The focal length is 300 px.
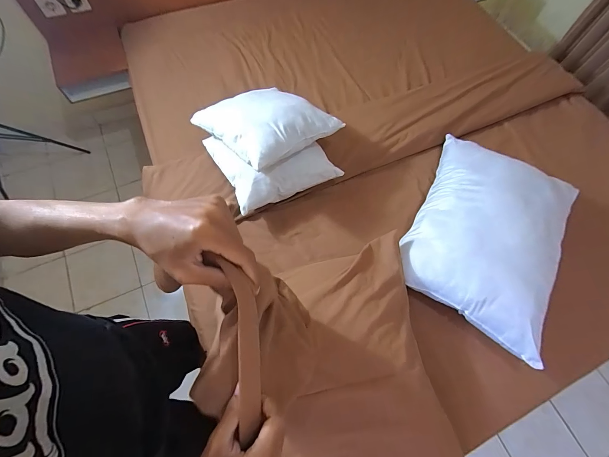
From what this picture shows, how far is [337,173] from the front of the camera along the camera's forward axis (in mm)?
971

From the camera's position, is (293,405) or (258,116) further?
(258,116)

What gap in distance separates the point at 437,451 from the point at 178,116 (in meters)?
1.776

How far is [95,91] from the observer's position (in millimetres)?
1335

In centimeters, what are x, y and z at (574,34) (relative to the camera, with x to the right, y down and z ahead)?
(176.3, -126.6, 193.0)

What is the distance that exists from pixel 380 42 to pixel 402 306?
1289 mm

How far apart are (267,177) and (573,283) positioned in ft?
3.137

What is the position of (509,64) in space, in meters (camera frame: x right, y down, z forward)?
(0.901, -0.722, 1.301)

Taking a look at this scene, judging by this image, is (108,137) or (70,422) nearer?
(70,422)

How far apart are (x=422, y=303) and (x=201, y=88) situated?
1470 millimetres

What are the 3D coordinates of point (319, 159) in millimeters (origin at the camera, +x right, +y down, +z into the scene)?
(49, -224, 962)

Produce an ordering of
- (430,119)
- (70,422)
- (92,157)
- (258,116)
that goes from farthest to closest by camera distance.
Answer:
(92,157) > (430,119) > (258,116) > (70,422)

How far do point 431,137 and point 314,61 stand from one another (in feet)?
2.372

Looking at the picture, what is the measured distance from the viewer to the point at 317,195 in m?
1.024

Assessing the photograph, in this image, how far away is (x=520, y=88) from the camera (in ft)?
4.050

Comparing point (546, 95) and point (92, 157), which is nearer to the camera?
point (546, 95)

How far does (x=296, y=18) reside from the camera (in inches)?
54.70

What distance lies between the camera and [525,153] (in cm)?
126.3

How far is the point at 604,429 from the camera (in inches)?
51.75

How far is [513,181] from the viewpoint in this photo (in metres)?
0.862

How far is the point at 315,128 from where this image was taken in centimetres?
92.0

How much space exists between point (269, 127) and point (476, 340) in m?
0.869

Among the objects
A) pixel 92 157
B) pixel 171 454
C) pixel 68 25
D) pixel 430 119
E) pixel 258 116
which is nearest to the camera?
pixel 171 454
